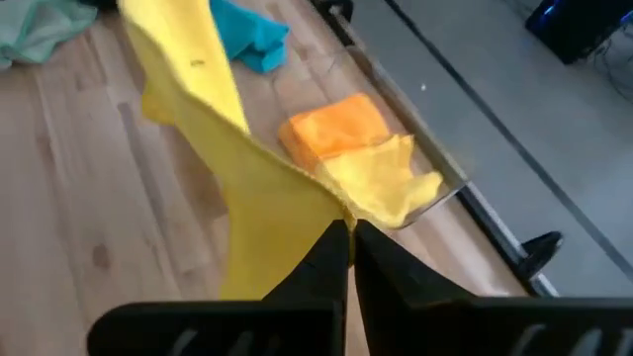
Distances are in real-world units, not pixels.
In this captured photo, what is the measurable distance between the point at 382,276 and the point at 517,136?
7.150ft

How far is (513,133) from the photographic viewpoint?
75.14 inches

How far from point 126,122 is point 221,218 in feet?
0.674

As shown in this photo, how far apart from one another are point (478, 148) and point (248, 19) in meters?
1.622

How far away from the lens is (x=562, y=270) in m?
1.483

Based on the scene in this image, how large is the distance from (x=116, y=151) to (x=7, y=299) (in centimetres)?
19.8

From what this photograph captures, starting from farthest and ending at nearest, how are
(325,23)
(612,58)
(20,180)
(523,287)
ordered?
(612,58)
(325,23)
(523,287)
(20,180)

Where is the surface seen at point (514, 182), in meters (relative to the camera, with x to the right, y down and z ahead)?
(1.046, 0.021, 1.720)

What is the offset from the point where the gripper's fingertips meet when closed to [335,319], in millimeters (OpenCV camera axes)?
(-9, -3, -74)

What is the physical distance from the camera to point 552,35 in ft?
7.949

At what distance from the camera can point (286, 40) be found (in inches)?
23.99

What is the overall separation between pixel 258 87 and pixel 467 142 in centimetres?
156.8

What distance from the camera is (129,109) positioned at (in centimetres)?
47.0

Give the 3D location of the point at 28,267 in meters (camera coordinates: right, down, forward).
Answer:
(-0.323, 0.098, 0.348)

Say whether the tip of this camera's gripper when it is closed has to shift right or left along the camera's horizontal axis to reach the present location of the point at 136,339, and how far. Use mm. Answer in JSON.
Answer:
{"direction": "left", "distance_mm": 31}

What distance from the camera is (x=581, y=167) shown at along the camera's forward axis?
1867 mm

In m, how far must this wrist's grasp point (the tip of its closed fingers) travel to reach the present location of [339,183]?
0.318

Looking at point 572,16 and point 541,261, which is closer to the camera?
point 541,261

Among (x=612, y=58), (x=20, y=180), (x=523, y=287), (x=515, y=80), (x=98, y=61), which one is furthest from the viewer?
(x=612, y=58)

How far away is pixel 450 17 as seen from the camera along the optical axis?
94.63 inches

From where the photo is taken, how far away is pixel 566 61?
240.7 centimetres

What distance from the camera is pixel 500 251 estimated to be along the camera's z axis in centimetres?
47.4

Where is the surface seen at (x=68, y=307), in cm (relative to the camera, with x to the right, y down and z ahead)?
(-27.0, 13.7, 33.8)

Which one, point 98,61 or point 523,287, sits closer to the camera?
point 523,287

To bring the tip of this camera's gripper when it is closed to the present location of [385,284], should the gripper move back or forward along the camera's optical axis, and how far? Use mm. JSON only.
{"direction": "back", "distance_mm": 42}

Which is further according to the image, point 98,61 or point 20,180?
point 98,61

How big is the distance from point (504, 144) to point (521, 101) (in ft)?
1.438
